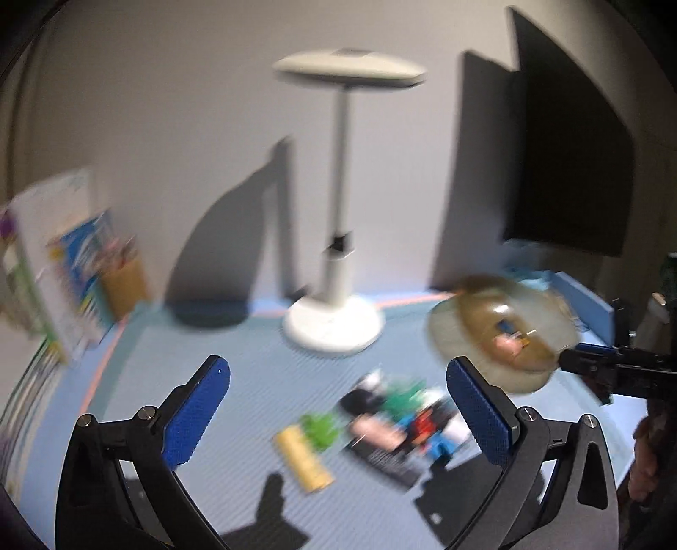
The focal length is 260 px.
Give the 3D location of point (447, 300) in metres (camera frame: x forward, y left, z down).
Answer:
(0.512, -0.236, 0.038)

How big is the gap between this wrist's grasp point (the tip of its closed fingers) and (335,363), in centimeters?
23.2

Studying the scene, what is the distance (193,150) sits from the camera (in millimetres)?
342

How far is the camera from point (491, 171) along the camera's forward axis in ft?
1.502

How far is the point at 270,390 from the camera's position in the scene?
0.297 m

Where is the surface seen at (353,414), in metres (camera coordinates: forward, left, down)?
(0.270, -0.020, 0.151)

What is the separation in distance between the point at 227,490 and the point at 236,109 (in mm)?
503

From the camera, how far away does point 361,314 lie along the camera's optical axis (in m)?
0.434

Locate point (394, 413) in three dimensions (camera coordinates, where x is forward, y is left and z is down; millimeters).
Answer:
(264, -68, 150)

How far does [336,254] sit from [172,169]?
319mm

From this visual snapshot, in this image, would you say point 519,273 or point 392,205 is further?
point 519,273

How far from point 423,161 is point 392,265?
216 mm

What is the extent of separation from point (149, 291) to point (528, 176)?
77.7 centimetres

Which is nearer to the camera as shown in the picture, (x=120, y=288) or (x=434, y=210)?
(x=120, y=288)

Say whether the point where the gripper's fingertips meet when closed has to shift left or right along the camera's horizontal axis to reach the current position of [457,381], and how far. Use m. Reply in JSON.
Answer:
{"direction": "right", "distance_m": 0.052}

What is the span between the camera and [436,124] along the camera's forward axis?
39.6 cm

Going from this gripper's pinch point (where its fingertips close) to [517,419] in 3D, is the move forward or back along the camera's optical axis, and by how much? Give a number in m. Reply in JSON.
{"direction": "back", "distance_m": 0.073}

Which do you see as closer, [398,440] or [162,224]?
[398,440]

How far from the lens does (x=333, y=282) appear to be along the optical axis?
42.0cm

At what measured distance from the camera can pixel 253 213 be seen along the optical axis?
0.417m

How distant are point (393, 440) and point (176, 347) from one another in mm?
324

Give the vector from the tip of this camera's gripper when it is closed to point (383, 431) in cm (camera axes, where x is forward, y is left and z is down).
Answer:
(11.2, -5.2, 12.6)

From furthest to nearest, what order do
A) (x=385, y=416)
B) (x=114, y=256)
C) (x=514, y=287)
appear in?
1. (x=514, y=287)
2. (x=114, y=256)
3. (x=385, y=416)

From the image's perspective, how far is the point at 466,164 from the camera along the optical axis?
443 mm

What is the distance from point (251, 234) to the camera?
43.3 cm

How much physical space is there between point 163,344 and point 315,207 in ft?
1.115

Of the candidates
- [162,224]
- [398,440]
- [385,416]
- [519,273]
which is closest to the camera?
[398,440]
